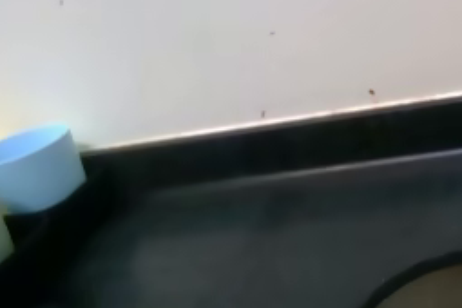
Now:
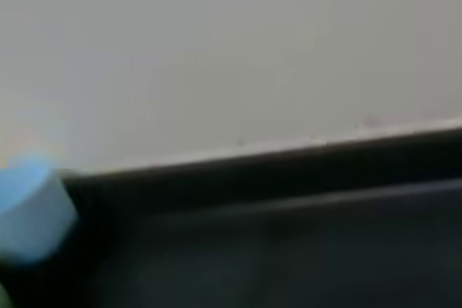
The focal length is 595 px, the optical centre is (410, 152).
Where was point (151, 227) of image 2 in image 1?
[156, 198]
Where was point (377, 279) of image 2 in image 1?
[371, 224]
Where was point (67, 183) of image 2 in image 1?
[81, 154]
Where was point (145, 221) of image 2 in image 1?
[151, 194]
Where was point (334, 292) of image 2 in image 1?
[328, 235]
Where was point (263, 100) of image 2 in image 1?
[271, 69]
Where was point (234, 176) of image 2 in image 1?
[240, 146]
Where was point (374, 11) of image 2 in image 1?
out of view
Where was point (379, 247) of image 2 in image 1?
[375, 201]
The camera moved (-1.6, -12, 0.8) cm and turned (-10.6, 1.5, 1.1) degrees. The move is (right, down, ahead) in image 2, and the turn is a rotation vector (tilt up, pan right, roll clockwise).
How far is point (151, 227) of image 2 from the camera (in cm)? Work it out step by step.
Match in image 1: (156, 198)
Lens distortion: small
Without the rotation = (156, 198) rotated by (10.6, -1.5, -1.1) degrees = (137, 93)
Shift in y = 93 - 227 = -134 px
Pixels from centre = 93 - 152 = -59 px
Depth = (focal length × move down - pixels from centre × move ahead) / shift = (595 × (-12) - (-59) × 0.8) / (-134) = (-7140 - (-47.2)) / (-134) = -7092.8 / (-134) = 52.9 cm
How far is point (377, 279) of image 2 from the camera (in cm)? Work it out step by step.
Match in image 1: (371, 224)
Lens distortion: small
Without the rotation = (371, 224) rotated by (10.6, -1.5, -1.1) degrees = (356, 114)
Shift in y = 114 - 279 = -165 px
Pixels from centre = 114 - 152 = -38 px
Depth = (focal length × move down - pixels from centre × move ahead) / shift = (595 × (-12) - (-38) × 0.8) / (-165) = (-7140 - (-30.4)) / (-165) = -7109.6 / (-165) = 43.1 cm
